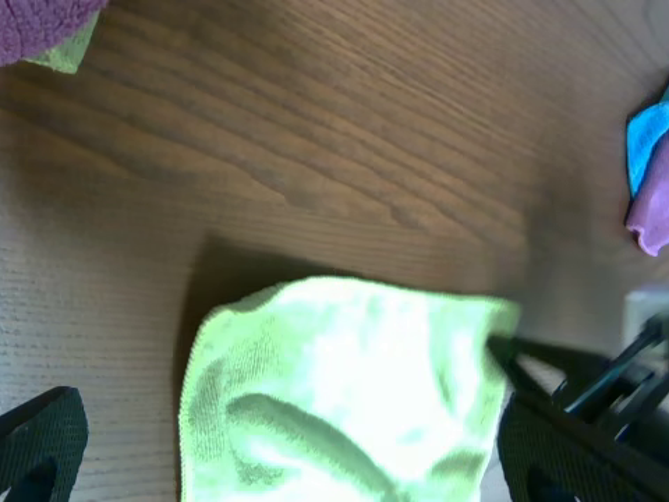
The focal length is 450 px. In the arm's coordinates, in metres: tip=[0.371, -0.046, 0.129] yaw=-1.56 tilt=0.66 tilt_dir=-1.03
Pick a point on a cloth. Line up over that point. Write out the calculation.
Cloth: at (342, 391)
Spot straight below the gripper: (119, 288)
Gap right in the picture: about 0.134 m
Gap up in the picture: about -0.083 m
Picture right, in the arm's axes = (cos(yaw), sin(yaw)) = (cos(-1.56), sin(-1.56)) = (0.011, -1.000)
Picture up, in the arm's axes = (-sin(yaw), cos(yaw)) = (1.000, 0.011)
Move = gap right * picture right + gap up * picture up = 0.134 * (0.011, -1.000) + (-0.083) * (1.000, 0.011) = (-0.082, -0.135) m
New position = tip + move = (0.371, -0.046) + (-0.082, -0.135) = (0.289, -0.181) m
Length of the move = sqrt((-0.082)^2 + (-0.135)^2) = 0.158 m
Lined up before moving (within 0.02 m)? 0.158 >= 0.02, so no
